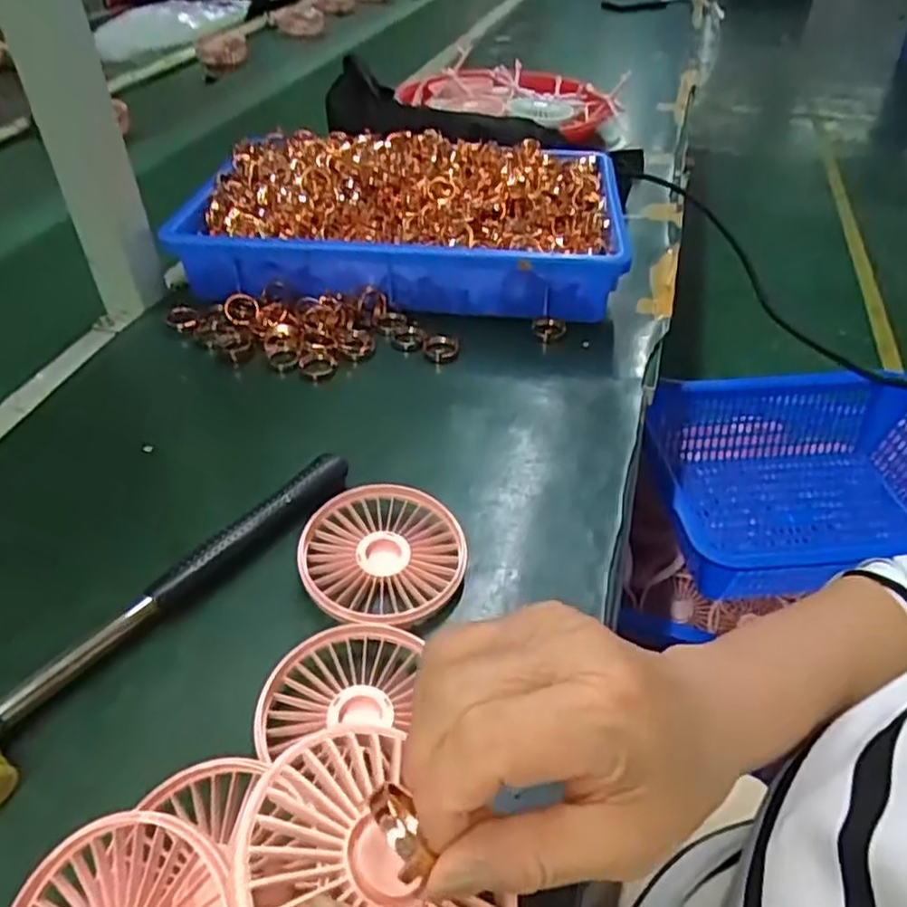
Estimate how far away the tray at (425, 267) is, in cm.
64.6
